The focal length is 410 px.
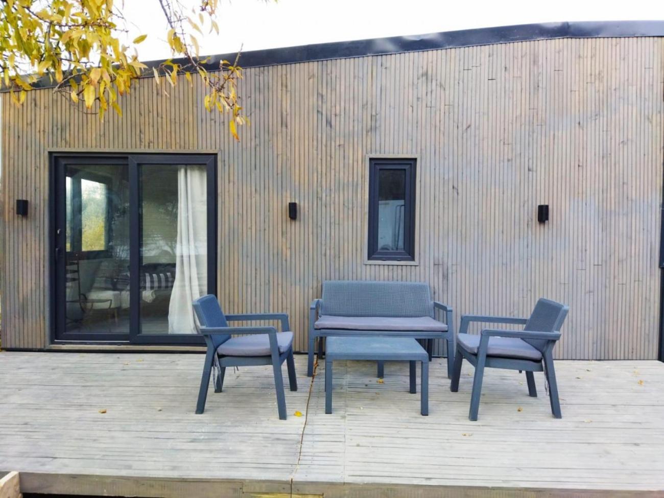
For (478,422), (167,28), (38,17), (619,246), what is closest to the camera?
(38,17)

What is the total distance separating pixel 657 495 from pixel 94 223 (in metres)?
5.21

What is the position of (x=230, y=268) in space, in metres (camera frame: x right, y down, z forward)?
(-1.13, 0.22, 4.57)

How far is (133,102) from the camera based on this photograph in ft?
14.7

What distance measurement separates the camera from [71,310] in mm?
4629

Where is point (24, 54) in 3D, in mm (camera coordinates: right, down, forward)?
(-2095, -1327, 2807)

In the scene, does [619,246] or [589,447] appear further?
[619,246]

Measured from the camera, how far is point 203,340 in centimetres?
458

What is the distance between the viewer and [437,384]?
3617 mm

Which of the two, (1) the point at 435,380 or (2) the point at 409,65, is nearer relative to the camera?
(1) the point at 435,380

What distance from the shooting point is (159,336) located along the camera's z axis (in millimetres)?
4570

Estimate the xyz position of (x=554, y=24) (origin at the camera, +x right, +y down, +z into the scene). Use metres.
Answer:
(2.33, -2.35, 4.32)

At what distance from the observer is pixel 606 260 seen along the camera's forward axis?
4402 millimetres

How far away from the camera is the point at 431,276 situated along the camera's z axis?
4.49 meters

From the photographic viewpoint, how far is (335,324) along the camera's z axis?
3.85 m

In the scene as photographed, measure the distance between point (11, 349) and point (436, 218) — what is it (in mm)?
4916

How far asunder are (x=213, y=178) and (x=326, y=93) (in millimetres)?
1543

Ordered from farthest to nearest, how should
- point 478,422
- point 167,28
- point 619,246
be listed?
point 619,246 > point 167,28 > point 478,422

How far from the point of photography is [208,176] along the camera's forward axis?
4.55 metres

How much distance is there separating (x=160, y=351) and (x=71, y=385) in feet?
3.50

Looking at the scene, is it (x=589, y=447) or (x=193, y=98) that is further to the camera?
(x=193, y=98)

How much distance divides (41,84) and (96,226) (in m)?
1.63

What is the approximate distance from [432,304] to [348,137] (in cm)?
200
